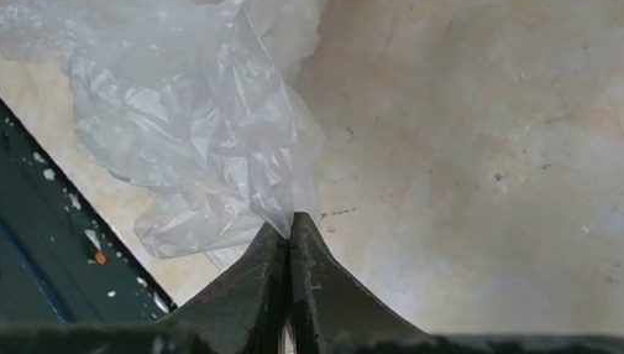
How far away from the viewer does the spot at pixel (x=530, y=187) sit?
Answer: 0.208 m
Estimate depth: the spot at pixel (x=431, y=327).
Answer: 0.226 m
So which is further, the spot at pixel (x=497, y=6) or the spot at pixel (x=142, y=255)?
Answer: The spot at pixel (x=142, y=255)
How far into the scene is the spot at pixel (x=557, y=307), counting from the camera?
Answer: 0.203 m
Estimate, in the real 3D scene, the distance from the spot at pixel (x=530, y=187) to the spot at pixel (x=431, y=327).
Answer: 0.070 m
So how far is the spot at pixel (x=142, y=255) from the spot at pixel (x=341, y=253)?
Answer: 0.128 m
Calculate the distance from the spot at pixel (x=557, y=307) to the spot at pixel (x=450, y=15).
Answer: 0.123 m
